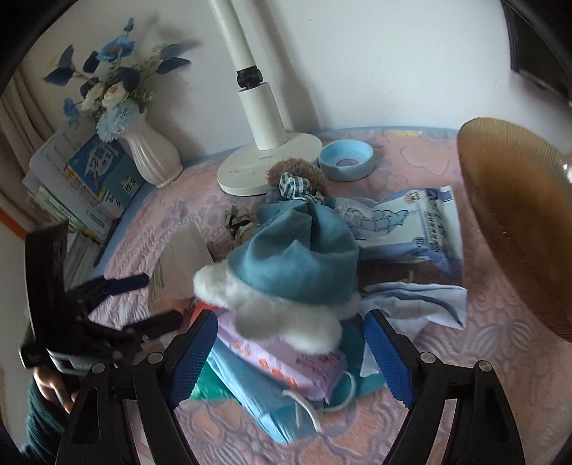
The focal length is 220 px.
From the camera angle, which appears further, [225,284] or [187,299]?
[187,299]

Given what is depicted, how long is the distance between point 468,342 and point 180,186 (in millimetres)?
437

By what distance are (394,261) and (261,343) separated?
100 mm

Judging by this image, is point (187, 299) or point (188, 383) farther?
point (187, 299)

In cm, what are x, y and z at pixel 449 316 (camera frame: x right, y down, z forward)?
(10.3, 4.0, 10.9)

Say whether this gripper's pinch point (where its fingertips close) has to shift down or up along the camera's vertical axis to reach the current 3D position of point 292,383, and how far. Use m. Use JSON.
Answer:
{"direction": "down", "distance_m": 0.034}

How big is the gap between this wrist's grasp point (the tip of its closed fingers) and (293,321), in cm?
3.0

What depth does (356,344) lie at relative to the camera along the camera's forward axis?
134 millimetres

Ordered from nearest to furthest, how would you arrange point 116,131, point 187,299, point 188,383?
point 188,383
point 187,299
point 116,131

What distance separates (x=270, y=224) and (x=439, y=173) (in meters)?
0.210

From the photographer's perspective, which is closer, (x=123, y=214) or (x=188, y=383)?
(x=188, y=383)

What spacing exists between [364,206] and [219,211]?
0.178m

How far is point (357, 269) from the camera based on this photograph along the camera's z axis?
174 mm

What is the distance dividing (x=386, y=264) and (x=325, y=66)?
29.5cm

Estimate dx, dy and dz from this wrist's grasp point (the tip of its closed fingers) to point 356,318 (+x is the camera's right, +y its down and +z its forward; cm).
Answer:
(4.6, 0.9, 1.4)

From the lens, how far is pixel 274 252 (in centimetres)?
11.9

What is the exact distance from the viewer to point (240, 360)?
0.119 m

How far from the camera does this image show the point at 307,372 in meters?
0.105

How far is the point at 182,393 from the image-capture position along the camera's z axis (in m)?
0.062

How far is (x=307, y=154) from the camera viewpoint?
10.27 inches

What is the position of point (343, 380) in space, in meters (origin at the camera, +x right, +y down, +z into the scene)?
(0.035, 0.081, 0.121)

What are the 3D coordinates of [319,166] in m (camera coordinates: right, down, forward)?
(0.037, -0.100, 0.238)

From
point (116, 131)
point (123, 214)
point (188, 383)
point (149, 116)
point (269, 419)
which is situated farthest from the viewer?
point (123, 214)

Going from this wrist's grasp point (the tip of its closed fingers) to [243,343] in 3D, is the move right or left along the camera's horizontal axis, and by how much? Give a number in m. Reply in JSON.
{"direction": "left", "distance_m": 0.027}

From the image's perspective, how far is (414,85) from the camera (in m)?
0.221

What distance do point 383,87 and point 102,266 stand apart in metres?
0.607

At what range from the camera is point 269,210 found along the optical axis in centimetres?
18.6
